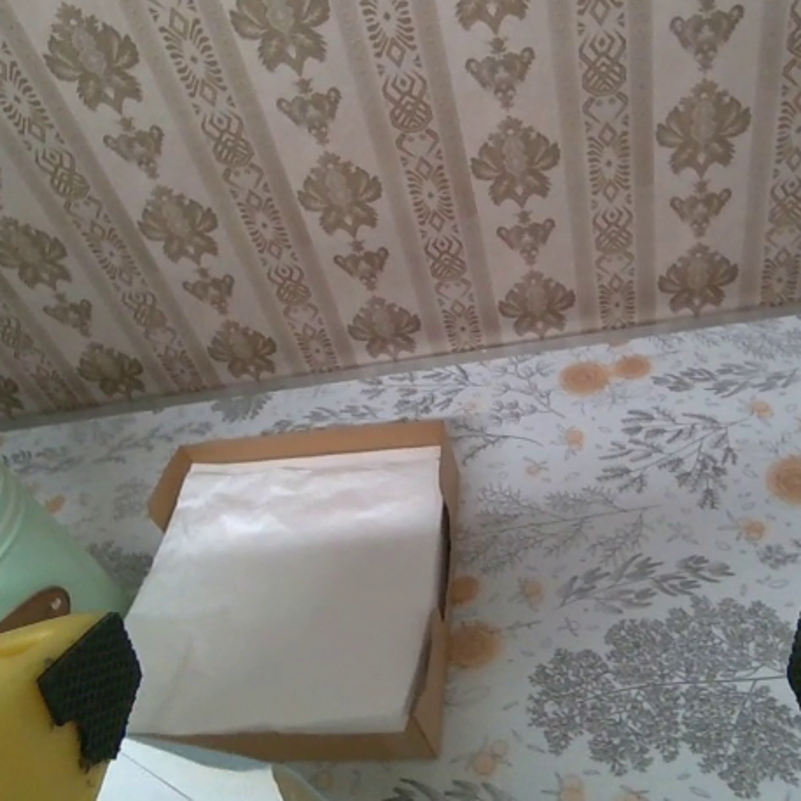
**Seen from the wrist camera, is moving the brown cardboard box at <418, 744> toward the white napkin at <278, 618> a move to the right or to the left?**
left

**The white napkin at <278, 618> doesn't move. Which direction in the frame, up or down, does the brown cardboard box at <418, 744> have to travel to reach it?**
up

